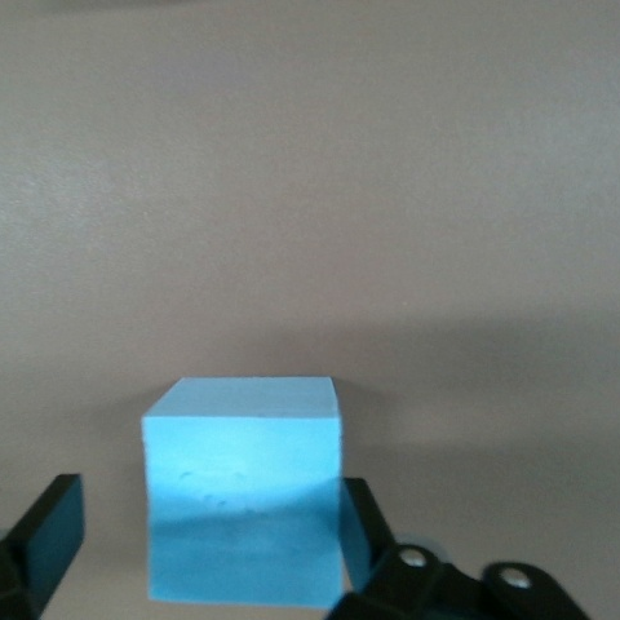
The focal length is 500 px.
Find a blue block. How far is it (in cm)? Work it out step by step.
Pixel: (240, 451)
Endpoints: (149, 493), (339, 492)
Size in pixels = √((339 - 149)² + (493 - 492)²) = 190 px
Real size ≈ 5.7 cm
Depth = focal length × real size / size in pixels = 500 × 5.7 / 190 = 15.0 cm
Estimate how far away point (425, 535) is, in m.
0.206
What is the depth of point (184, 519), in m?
0.150
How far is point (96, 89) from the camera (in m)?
0.197
